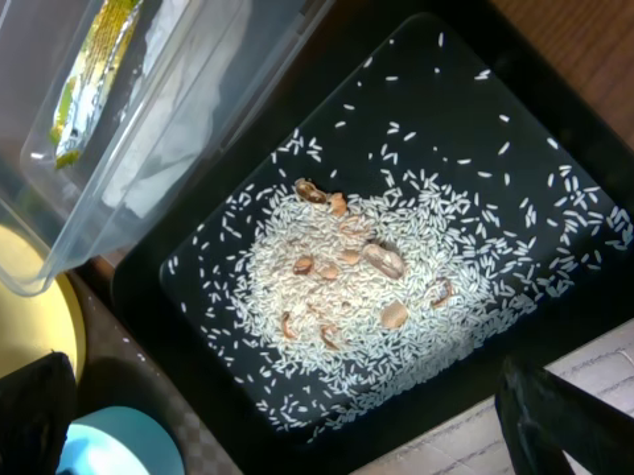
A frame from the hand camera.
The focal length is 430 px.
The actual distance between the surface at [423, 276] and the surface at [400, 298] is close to 19 millimetres.
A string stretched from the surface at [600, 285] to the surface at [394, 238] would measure 105 millimetres.
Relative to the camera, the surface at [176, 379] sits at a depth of 274 millimetres.
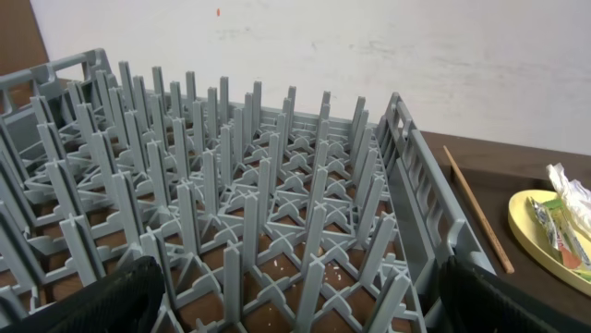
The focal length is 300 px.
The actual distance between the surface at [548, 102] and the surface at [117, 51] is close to 819 millimetres.
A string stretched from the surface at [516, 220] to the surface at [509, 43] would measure 324 millimetres.
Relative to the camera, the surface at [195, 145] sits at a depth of 400 millimetres.
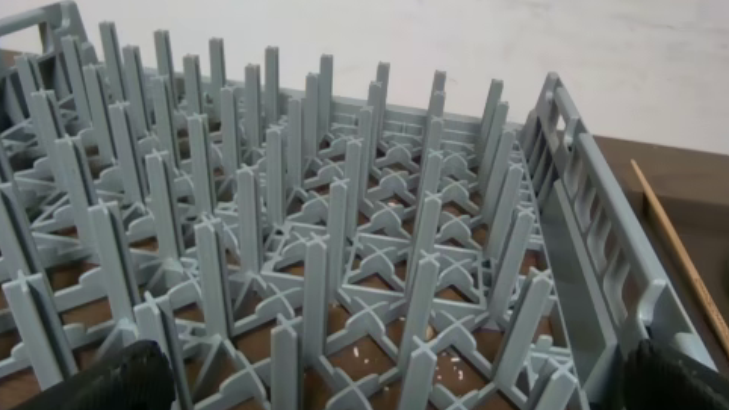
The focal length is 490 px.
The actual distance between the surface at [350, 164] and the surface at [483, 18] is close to 307 millimetres.
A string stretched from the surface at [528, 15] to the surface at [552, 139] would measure 193 millimetres.
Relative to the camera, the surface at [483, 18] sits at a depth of 533 millimetres.
